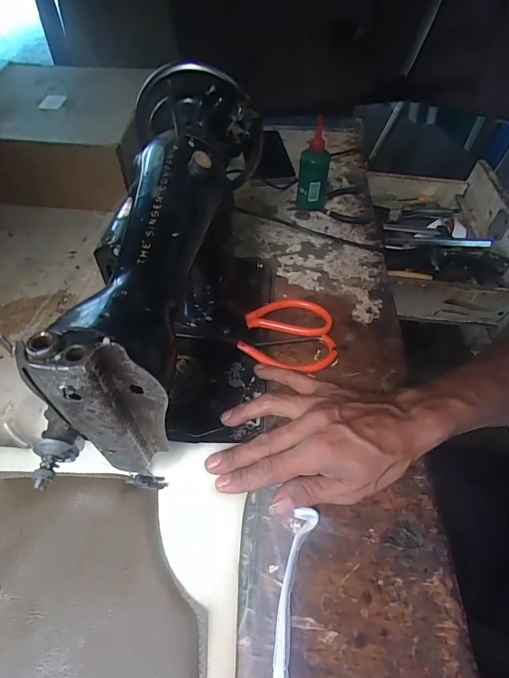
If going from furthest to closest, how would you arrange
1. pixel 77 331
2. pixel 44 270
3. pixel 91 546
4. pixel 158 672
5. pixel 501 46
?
pixel 501 46
pixel 44 270
pixel 91 546
pixel 158 672
pixel 77 331

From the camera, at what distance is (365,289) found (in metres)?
0.46

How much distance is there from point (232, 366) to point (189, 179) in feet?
0.62

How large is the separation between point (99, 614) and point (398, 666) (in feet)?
0.68

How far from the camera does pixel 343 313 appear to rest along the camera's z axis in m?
0.44

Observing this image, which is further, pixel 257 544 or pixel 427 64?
pixel 427 64

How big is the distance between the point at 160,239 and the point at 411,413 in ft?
0.79

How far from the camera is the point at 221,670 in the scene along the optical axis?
0.23m

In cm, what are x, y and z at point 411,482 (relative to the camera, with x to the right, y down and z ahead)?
(13.6, 12.4, 31.7)

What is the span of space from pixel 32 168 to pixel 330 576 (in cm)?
59.7

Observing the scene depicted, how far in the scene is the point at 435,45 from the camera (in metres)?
0.70

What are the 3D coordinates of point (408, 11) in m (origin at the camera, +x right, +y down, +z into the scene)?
(0.250, -0.534, 0.596)

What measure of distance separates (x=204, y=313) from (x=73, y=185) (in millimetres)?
304

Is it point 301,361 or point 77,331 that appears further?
point 301,361

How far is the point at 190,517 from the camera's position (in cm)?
29.6

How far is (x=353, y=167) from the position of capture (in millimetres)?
640

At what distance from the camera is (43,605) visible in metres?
0.26

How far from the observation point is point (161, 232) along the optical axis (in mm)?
257

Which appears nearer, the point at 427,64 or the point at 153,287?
the point at 153,287

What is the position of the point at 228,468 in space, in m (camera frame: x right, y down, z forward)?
(-0.022, 0.110, 0.313)

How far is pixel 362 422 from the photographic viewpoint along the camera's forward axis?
0.30 m

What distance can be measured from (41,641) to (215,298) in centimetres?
31.3

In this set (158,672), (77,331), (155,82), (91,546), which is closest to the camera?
(77,331)
